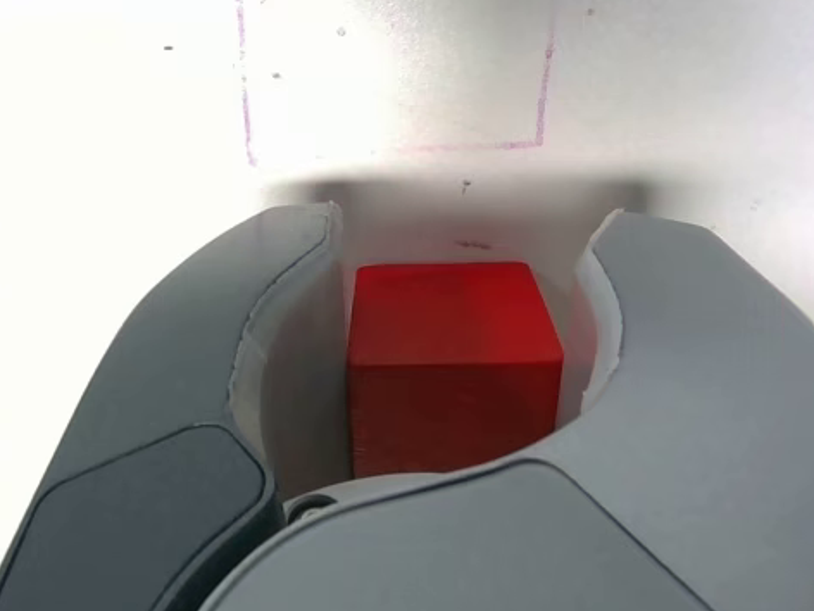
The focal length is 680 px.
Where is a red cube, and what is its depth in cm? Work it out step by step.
Position in the image: (452, 347)
Opposite edges: (349, 372), (561, 362)
Size in pixels = √((561 − 349)² + (372 − 362)²) = 212 px
Real size ≈ 3.9 cm
Depth = focal length × real size / size in pixels = 680 × 3.9 / 212 = 12.5 cm
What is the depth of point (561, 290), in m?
0.159
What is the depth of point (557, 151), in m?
0.143
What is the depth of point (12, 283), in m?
0.171
